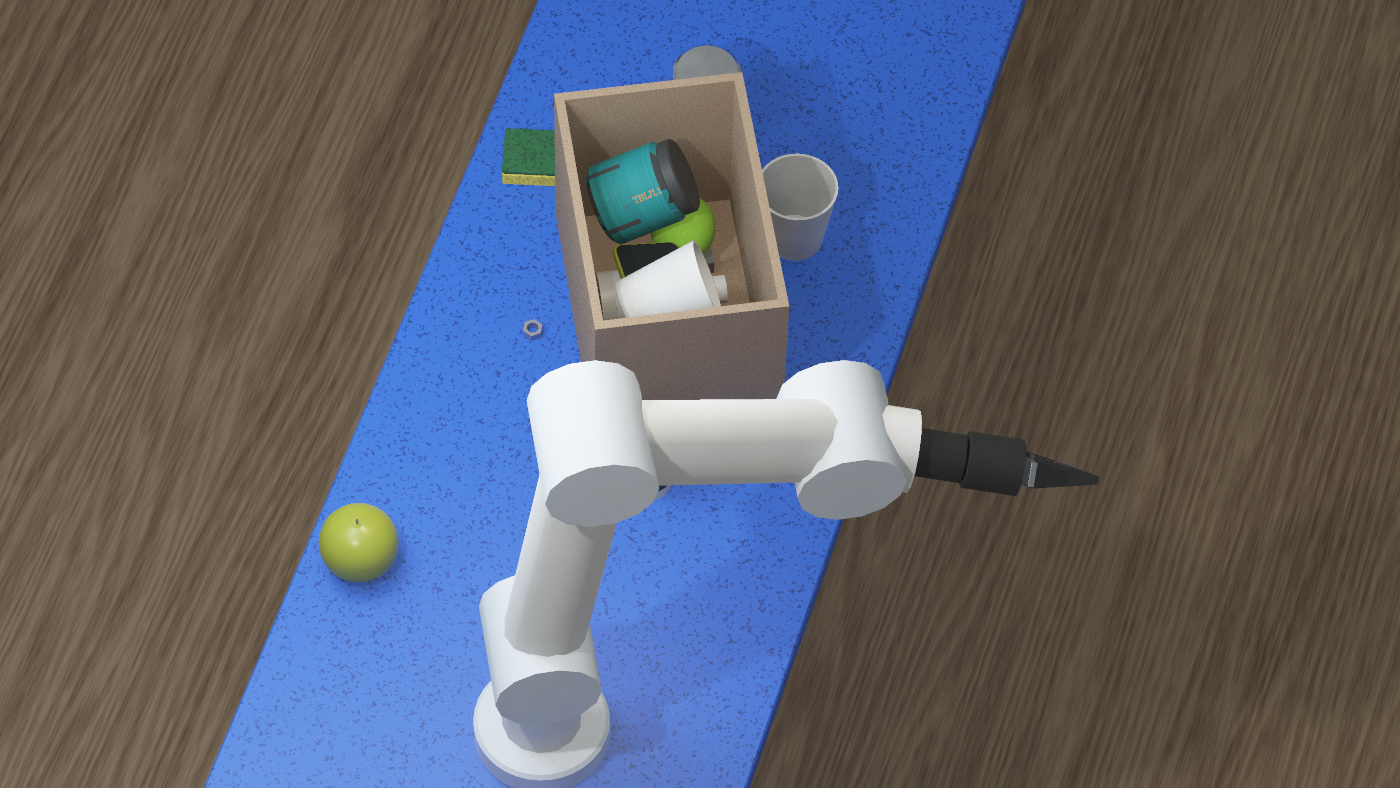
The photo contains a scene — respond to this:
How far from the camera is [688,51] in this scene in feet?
16.410

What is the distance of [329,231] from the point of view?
19.198 ft

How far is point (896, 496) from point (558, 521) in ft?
1.133

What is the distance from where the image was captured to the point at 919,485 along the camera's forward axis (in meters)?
5.663

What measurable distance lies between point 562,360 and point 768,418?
648 mm

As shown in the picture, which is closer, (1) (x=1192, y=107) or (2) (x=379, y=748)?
(2) (x=379, y=748)

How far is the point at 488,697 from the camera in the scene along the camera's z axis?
4.650 metres

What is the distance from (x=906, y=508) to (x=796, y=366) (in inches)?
30.08

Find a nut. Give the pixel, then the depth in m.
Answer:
[532, 334], 4.918 m

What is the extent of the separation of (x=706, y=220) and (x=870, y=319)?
208 mm

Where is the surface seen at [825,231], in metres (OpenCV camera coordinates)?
(0.136, -0.176, 4.974)

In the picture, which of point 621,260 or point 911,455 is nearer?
point 911,455

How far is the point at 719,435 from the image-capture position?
4260 mm

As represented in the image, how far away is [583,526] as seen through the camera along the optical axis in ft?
13.978

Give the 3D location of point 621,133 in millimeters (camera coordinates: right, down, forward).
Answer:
(-83, -277, 4893)

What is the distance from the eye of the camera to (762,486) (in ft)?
15.854

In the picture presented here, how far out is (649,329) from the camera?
15.377ft

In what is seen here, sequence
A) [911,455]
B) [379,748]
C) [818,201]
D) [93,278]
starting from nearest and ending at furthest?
[911,455], [379,748], [818,201], [93,278]
